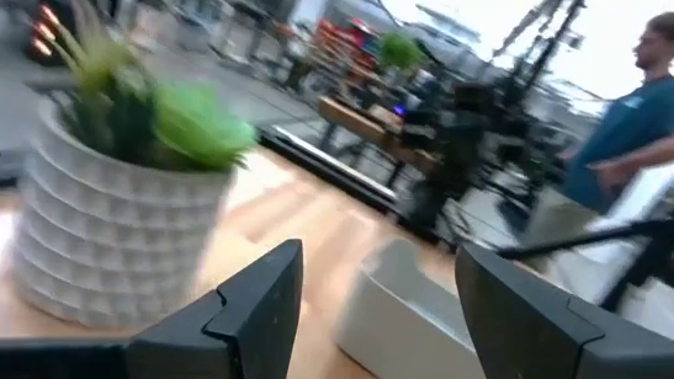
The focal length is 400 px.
(1) does the surface at column 30, row 316 sit closer to the lens than the surface at column 463, row 332 does
(A) Yes (B) No
Solution: (A)
(2) What distance is the surface at column 15, row 132 from the camera at?
(A) 208.3 cm (B) 356.8 cm
Solution: (A)
(3) Estimate depth: the surface at column 175, row 153.
(A) 16.3 cm (B) 26.3 cm
Solution: (B)
(4) So how far away from us is the surface at column 162, row 32 in this picture?
(A) 980.8 cm (B) 631.7 cm (C) 406.8 cm
Solution: (C)
(5) camera to the surface at column 1, row 37 distance pls
(A) 1162.1 cm (B) 2244.9 cm (C) 601.6 cm (D) 311.4 cm
Solution: (D)
(6) what depth is the surface at column 67, row 271 at
(A) 12.8 cm (B) 25.5 cm (C) 50.9 cm (D) 6.4 cm
Solution: (B)
(7) How far would I have to move to get from the surface at column 463, row 332 to the surface at column 1, row 37 in a straight line?
(A) 402.4 cm (B) 251.1 cm
Solution: (A)
